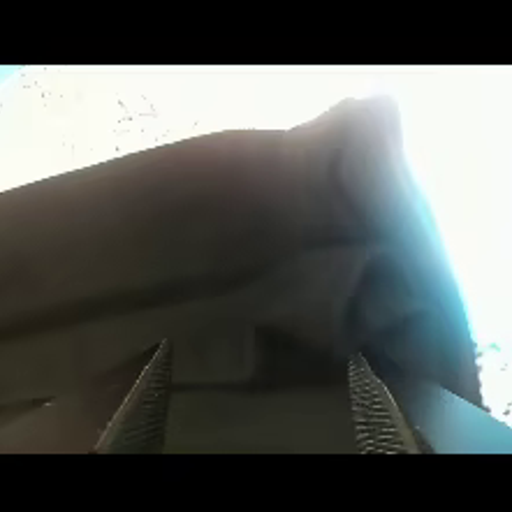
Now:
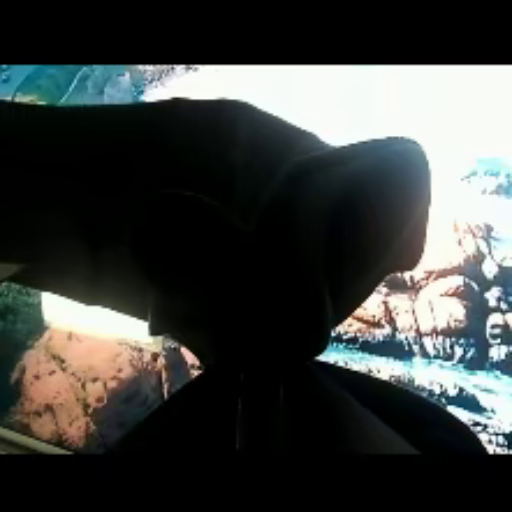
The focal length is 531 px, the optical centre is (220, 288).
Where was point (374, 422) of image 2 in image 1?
on the gripper
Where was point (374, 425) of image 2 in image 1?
on the gripper
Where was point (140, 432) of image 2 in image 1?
on the gripper
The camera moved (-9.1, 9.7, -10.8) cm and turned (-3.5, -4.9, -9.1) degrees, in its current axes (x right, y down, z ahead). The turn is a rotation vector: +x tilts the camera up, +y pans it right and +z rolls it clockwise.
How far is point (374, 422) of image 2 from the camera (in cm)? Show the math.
In image 1: it moves with the camera, so can't triangulate
Depth by eye ~ 10.8 cm
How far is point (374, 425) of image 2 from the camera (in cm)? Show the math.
In image 1: it moves with the camera, so can't triangulate
Depth by eye ~ 10.7 cm
